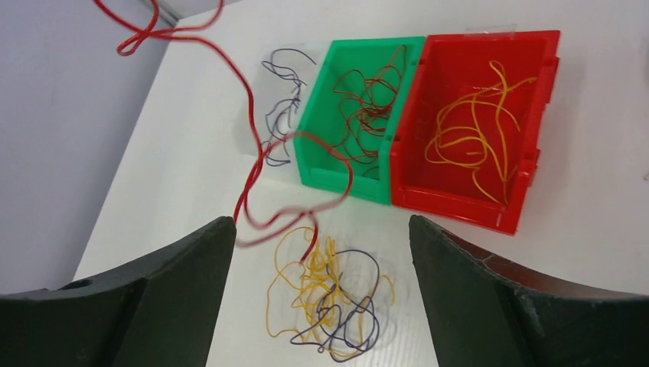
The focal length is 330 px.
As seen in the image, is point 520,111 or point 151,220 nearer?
point 520,111

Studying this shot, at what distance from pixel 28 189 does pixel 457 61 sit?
75.0cm

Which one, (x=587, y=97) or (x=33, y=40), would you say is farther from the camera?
(x=33, y=40)

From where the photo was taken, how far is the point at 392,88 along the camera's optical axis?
16.69 inches

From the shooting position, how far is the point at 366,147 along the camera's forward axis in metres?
0.426

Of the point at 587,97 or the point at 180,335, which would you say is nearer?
the point at 180,335

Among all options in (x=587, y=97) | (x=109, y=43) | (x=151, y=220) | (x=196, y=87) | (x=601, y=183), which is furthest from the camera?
(x=109, y=43)

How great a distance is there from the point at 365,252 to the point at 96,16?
2.466ft

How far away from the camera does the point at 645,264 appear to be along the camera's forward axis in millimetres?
267

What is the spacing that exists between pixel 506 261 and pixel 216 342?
43.5cm

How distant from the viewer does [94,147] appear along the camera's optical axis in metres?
0.700

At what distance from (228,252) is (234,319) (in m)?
0.339

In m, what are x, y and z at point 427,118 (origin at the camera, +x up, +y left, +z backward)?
(0.074, -0.116, -0.365)

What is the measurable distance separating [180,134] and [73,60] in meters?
0.274

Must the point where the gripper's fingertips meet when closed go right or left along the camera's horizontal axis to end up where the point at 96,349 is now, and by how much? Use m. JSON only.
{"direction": "left", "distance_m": 0.041}

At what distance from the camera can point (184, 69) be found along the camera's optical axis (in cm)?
71.8

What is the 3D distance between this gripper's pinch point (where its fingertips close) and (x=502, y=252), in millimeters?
248

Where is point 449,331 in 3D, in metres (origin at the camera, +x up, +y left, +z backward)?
(-0.046, -0.039, -0.102)

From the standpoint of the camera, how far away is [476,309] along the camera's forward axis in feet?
0.275

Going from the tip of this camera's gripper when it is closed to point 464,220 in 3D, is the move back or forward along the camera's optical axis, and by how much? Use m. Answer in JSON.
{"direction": "forward", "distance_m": 0.165}

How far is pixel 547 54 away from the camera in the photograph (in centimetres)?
28.5

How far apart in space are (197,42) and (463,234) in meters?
0.682

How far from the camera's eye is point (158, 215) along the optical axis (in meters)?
0.585

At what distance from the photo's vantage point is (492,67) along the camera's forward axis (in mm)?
342

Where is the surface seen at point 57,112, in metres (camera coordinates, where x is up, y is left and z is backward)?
(0.141, 0.519, -0.642)

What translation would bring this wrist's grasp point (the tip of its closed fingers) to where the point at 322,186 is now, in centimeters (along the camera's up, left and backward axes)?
(1.4, -0.1, -25.4)

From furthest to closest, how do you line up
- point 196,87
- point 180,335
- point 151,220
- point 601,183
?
point 196,87
point 151,220
point 601,183
point 180,335
